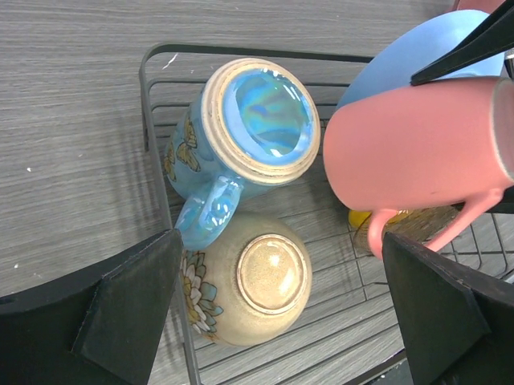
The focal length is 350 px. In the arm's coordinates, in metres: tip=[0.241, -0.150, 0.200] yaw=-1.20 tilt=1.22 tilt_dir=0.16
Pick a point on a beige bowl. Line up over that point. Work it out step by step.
Beige bowl: pixel (247, 277)
Where the gripper would land: (202, 259)
Error right in the picture ≈ 0.030 m
Error up in the picture ≈ -0.012 m
Picture right, in the arm's axes = (cos(yaw), sin(yaw)) = (cos(-1.20), sin(-1.20)) = (0.362, -0.932)
Picture up, in the arm's axes = (-sin(yaw), cos(yaw)) = (0.932, 0.362)
Move = error right × picture right + error up × picture up = 0.030 × (0.362, -0.932) + (-0.012) × (0.932, 0.362) = (0.000, -0.032) m
New position = tip + move = (0.241, -0.150) + (0.000, -0.032) = (0.241, -0.182) m
Length of the move = √(0.000² + (-0.032)²) = 0.032 m
Lined up already (within 0.02 m)? 0.032 ≥ 0.02, so no
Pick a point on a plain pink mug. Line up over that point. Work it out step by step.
Plain pink mug: pixel (427, 148)
Where the gripper would land: (202, 259)
Error right in the picture ≈ 0.076 m
Error up in the picture ≈ 0.049 m
Picture right, in the arm's axes = (cos(yaw), sin(yaw)) = (cos(-1.20), sin(-1.20)) = (0.362, -0.932)
Picture up, in the arm's axes = (-sin(yaw), cos(yaw)) = (0.932, 0.362)
Move = error right × picture right + error up × picture up = 0.076 × (0.362, -0.932) + 0.049 × (0.932, 0.362) = (0.073, -0.053) m
New position = tip + move = (0.241, -0.150) + (0.073, -0.053) = (0.314, -0.203) m
Length of the move = √(0.073² + (-0.053)²) = 0.090 m
Lined up already (within 0.02 m)? 0.090 ≥ 0.02, so no
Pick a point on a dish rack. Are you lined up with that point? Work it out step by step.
Dish rack: pixel (160, 107)
Where the gripper would land: (202, 259)
Error right in the picture ≈ -0.032 m
Error up in the picture ≈ 0.146 m
Picture right, in the arm's axes = (cos(yaw), sin(yaw)) = (cos(-1.20), sin(-1.20)) = (0.362, -0.932)
Picture up, in the arm's axes = (-sin(yaw), cos(yaw)) = (0.932, 0.362)
Move = error right × picture right + error up × picture up = -0.032 × (0.362, -0.932) + 0.146 × (0.932, 0.362) = (0.124, 0.083) m
New position = tip + move = (0.241, -0.150) + (0.124, 0.083) = (0.365, -0.067) m
Length of the move = √(0.124² + 0.083²) = 0.149 m
Lined up (within 0.02 m)? 0.149 ≥ 0.02, so no
